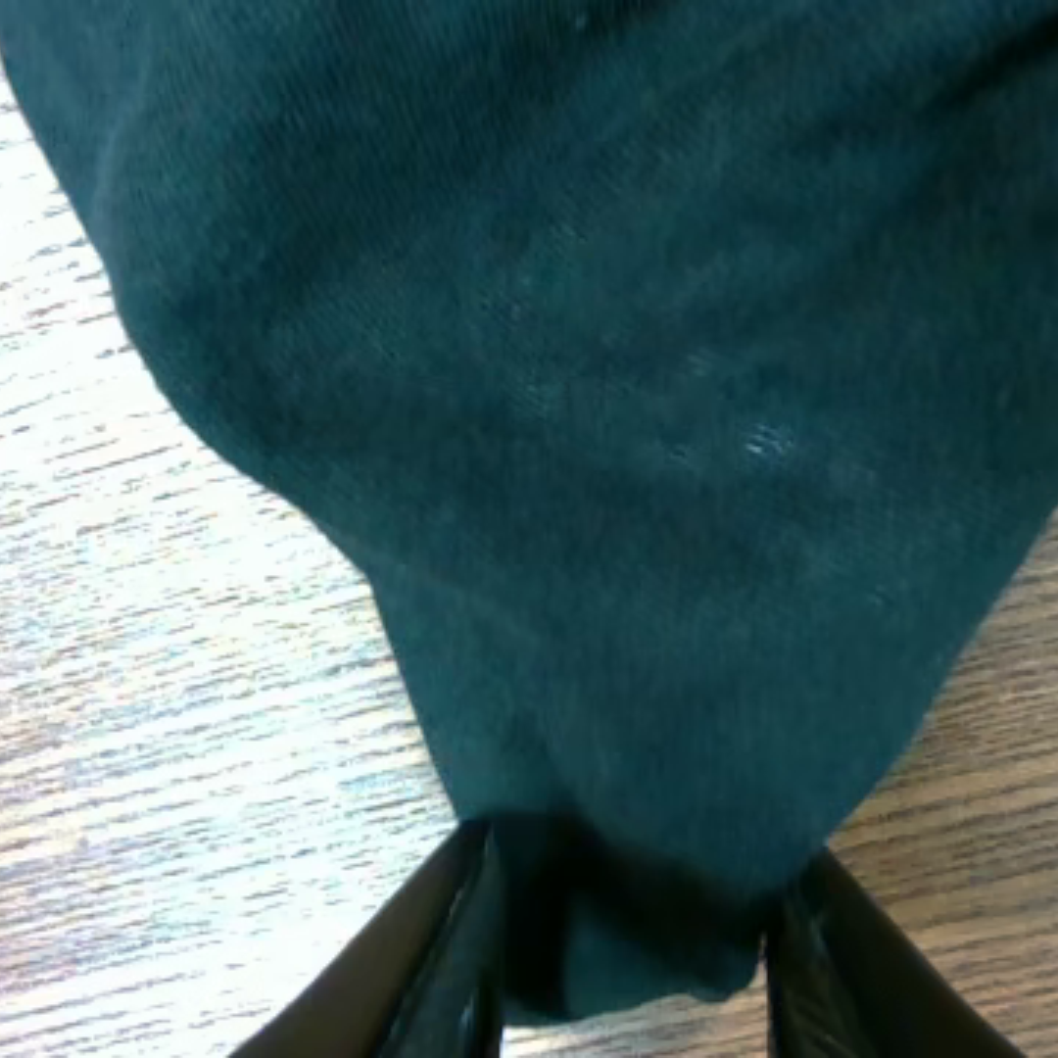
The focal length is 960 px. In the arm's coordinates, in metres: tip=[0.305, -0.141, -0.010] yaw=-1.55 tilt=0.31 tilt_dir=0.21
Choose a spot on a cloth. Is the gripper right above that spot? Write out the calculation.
Cloth: at (656, 292)
Spot straight below the gripper: (630, 867)
Offset right in the image ≈ 0.002 m
Offset up in the image ≈ 0.055 m
Image right, in the arm's axes = (cos(yaw), sin(yaw)) = (cos(-1.55), sin(-1.55)) = (0.021, -1.000)
Image up, in the arm's axes = (-sin(yaw), cos(yaw)) = (1.000, 0.021)
Move = offset right × image right + offset up × image up = 0.002 × (0.021, -1.000) + 0.055 × (1.000, 0.021) = (0.055, -0.001) m
New position = tip + move = (0.305, -0.141) + (0.055, -0.001) = (0.360, -0.142) m
Distance to move = √(0.055² + (-0.001)²) = 0.055 m
Lined up (within 0.02 m)? 0.055 ≥ 0.02, so no
